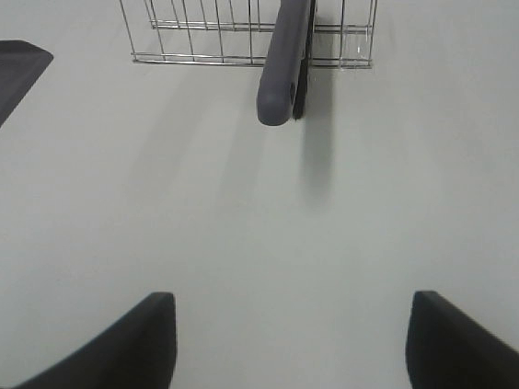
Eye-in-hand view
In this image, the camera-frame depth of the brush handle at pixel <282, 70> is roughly 14.2 inches.
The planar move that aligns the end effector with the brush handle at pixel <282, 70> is 0.0 inches to the left and 1.7 inches up.
